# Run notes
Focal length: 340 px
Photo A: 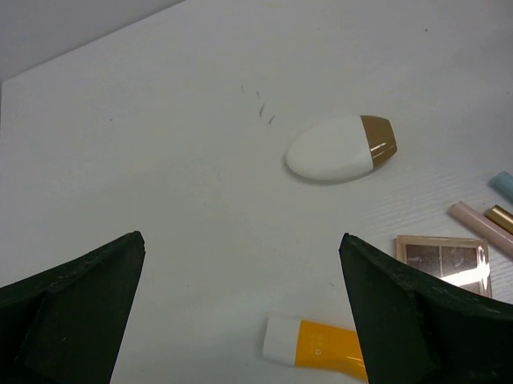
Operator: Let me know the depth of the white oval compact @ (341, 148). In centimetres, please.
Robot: 31.3 centimetres
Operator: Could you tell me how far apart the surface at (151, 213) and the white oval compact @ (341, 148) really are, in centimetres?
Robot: 20.5 centimetres
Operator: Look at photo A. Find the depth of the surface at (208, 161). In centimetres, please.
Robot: 37.0 centimetres
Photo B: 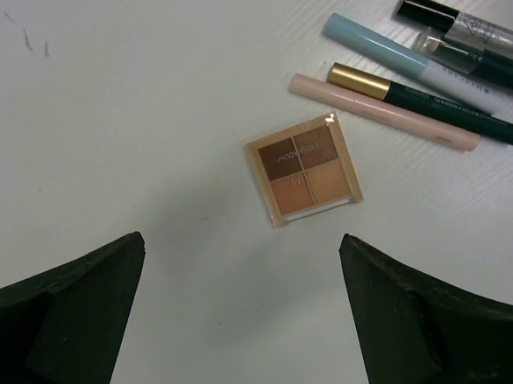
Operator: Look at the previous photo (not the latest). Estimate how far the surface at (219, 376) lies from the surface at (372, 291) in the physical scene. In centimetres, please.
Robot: 23.3 centimetres
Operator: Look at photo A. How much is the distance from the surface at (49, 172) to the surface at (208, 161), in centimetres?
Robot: 21.2 centimetres
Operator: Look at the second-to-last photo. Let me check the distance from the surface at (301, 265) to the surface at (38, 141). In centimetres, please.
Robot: 37.7 centimetres
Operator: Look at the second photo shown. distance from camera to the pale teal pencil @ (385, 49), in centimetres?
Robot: 22.2 centimetres
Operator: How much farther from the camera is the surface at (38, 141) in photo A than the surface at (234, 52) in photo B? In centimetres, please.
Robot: 20.2 centimetres
